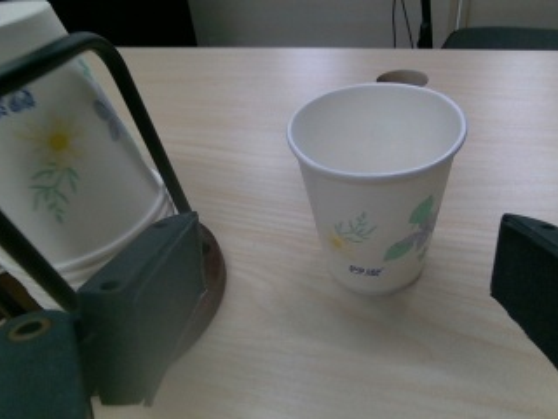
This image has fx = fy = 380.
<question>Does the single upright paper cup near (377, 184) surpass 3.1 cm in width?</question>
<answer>Yes</answer>
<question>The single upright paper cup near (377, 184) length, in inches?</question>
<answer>3.8 in</answer>
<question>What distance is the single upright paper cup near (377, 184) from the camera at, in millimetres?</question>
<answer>134 mm</answer>
